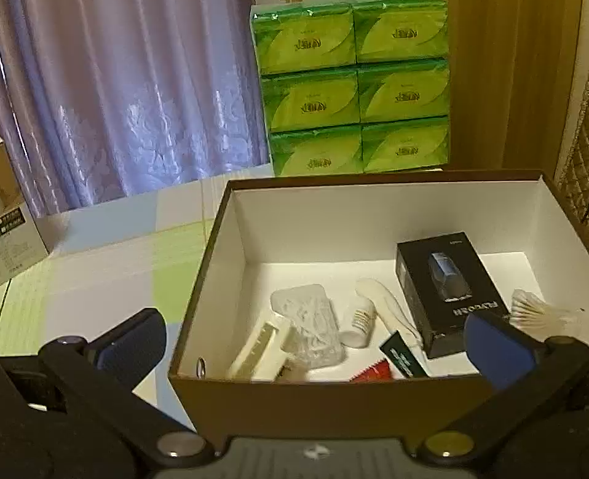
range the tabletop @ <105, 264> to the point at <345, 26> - 437 mm
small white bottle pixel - <360, 323>
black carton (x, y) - <443, 301>
